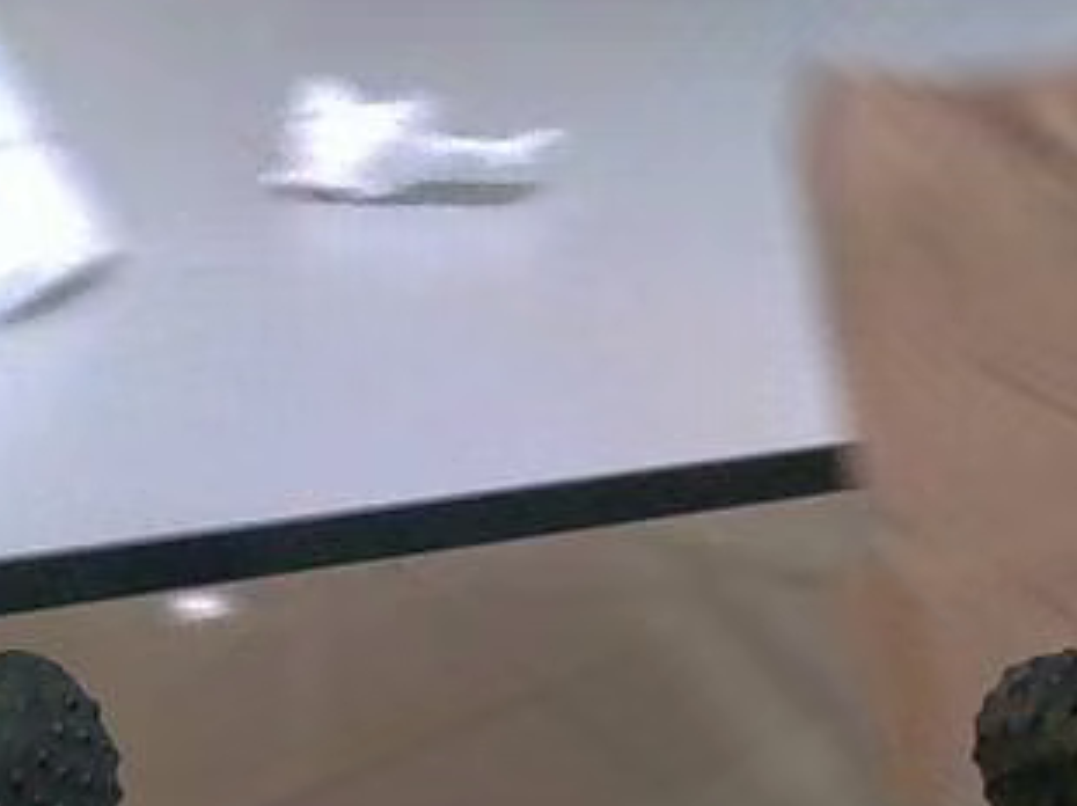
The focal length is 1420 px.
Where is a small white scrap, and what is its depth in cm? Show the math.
Location: (349, 147)
Opposite edges: (283, 131), (540, 174)
Apparent span = sqrt((540 - 283)^2 + (174 - 131)^2) = 261 px
True span ≈ 10.1 cm
Depth = focal length * true span / apparent span = 1420 * 10.1 / 261 = 55.0 cm
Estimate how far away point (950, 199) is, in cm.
28.1
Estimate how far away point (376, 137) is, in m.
0.504
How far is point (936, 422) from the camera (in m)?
0.275
